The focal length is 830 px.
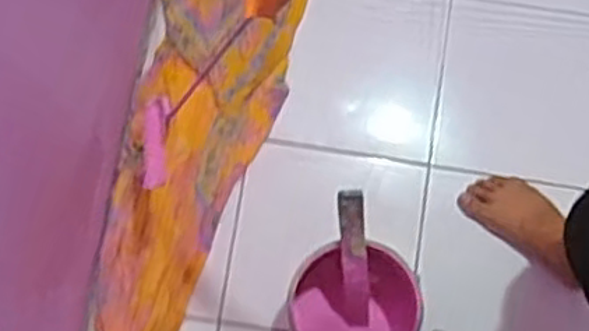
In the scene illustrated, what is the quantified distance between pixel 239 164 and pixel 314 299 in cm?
24.6

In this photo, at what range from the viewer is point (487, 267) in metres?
1.300

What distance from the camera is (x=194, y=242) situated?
130.2cm

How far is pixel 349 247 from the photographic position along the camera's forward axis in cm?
112.4

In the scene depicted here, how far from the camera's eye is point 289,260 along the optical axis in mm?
1299

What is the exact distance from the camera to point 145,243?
1299mm

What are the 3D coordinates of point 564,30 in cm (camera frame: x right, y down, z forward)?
(46.6, -23.4, 140.9)

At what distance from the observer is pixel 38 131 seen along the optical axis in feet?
4.288

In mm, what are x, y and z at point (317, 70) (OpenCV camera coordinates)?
(38, -158, 1371)

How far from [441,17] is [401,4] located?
7.6 cm

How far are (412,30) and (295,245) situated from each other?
0.433 metres

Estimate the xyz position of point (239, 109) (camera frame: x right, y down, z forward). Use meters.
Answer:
(-0.089, -0.091, 1.342)

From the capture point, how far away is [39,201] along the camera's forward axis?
4.200ft

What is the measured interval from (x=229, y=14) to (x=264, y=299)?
1.526 feet

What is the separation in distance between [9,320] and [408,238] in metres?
0.609

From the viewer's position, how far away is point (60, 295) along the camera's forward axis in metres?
1.264

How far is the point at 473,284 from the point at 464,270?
26 millimetres

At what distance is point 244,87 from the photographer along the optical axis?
4.399ft
